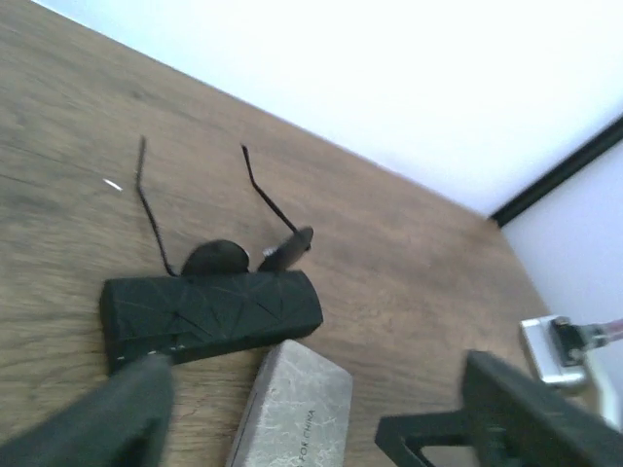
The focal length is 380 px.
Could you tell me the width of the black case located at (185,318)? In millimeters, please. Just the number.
55
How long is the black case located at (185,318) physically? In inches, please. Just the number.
6.3
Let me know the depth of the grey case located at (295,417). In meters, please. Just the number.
0.247
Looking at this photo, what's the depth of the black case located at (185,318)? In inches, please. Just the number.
9.7
